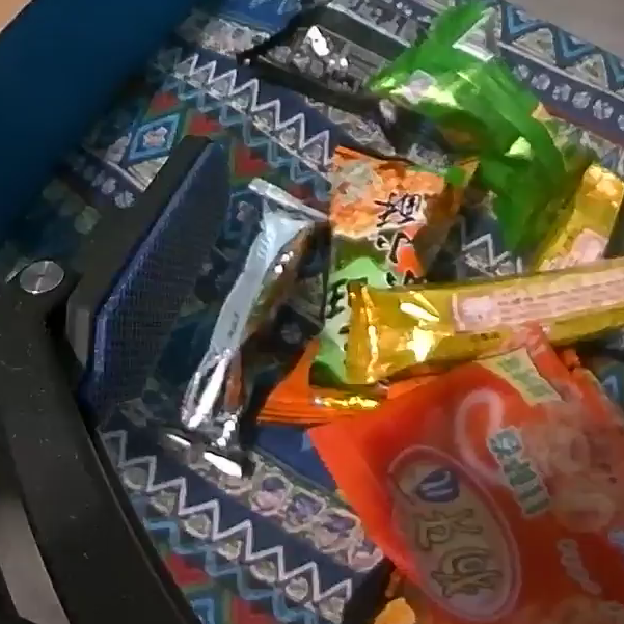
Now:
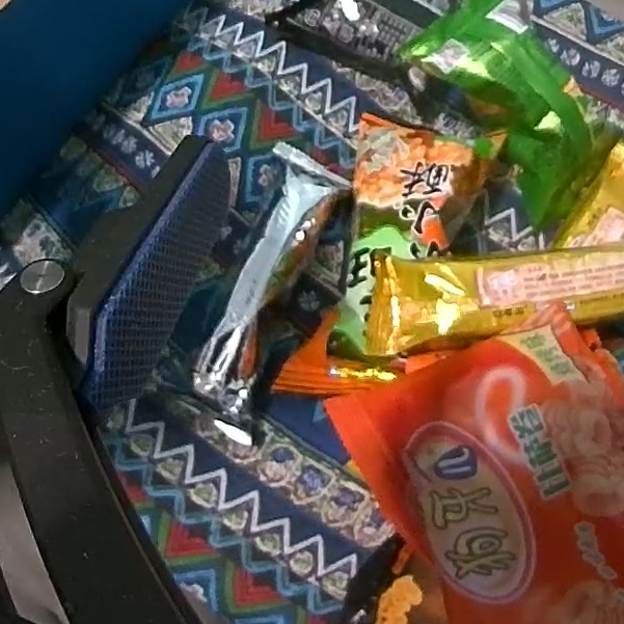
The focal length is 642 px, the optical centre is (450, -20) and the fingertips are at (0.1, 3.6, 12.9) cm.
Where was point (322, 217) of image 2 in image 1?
[300, 250]
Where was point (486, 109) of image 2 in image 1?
[458, 137]
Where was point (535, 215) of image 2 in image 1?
[511, 239]
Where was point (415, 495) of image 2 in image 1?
[400, 518]
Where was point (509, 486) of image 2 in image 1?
[491, 506]
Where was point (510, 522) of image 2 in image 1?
[494, 542]
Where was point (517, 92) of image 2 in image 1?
[486, 120]
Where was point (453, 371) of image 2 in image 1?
[432, 396]
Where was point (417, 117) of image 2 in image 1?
[391, 148]
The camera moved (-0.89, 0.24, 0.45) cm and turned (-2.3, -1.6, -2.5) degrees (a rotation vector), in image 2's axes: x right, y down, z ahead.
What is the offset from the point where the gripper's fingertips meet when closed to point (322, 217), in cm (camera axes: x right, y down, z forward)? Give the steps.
In image 1: (300, 250)
Lens distortion: too large to triangulate
Depth by eye ≈ 30.1 cm
Right of the camera ≈ -6.4 cm
Down from the camera ≈ 11.8 cm
From the fingertips = (right, down, depth) - fingertips = (-6.4, 11.8, 30.1) - (0.1, 3.6, 12.9) = (-6.5, 8.2, 17.2) cm
Between the fingers? no
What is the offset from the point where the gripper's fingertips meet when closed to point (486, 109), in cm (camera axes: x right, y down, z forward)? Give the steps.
In image 1: (458, 137)
Lens distortion: too large to triangulate
Depth by eye ≈ 33.4 cm
Right of the camera = (x - centre x) × depth / focal length = (486 - 450) × 33.4 / 642 = 1.9 cm
Down from the camera = (y - centre y) × depth / focal length = (109 - (-20)) × 33.4 / 642 = 6.7 cm
From the fingertips = (right, down, depth) - fingertips = (1.9, 6.7, 33.4) - (0.1, 3.6, 12.9) = (1.8, 3.1, 20.5) cm
Between the fingers? no
